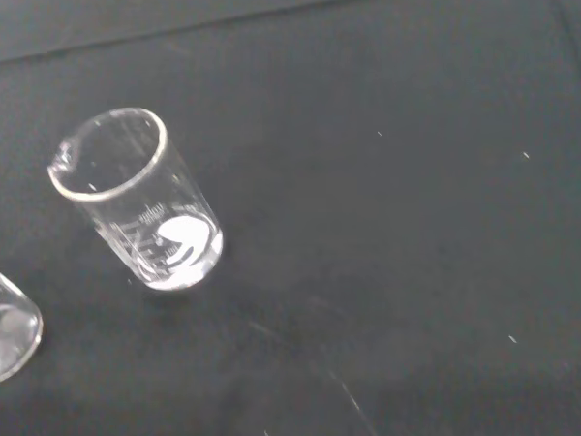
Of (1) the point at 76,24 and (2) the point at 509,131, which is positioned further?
(1) the point at 76,24

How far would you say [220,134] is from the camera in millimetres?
469

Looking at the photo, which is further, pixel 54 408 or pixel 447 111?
pixel 447 111

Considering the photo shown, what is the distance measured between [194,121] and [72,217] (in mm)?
122

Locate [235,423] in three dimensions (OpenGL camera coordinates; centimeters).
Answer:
(-2.9, -11.0, -31.5)

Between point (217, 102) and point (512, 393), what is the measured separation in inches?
12.72

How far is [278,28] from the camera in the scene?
0.542 m

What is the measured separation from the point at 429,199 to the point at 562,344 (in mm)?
120

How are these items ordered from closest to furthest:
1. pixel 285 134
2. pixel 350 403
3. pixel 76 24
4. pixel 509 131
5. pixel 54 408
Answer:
pixel 350 403 → pixel 54 408 → pixel 509 131 → pixel 285 134 → pixel 76 24

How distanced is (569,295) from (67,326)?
0.302m

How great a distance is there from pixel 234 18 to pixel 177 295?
308 mm

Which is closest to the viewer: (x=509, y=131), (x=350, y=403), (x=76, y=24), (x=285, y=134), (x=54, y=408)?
(x=350, y=403)

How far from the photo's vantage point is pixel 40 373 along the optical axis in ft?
1.202

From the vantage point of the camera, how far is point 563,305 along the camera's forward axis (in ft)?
1.028

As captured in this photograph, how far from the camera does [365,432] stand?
0.296 m

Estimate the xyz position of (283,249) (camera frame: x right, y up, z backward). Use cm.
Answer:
(-0.5, -2.0, -38.1)

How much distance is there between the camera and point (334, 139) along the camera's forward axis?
43.5 centimetres

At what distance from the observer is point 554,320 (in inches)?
12.17

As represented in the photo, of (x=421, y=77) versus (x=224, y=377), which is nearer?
(x=224, y=377)

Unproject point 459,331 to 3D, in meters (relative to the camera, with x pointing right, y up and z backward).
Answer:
(0.091, -0.061, -0.318)

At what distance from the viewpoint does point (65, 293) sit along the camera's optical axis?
40.3cm

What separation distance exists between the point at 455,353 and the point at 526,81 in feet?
0.719

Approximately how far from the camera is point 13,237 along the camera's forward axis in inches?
17.74
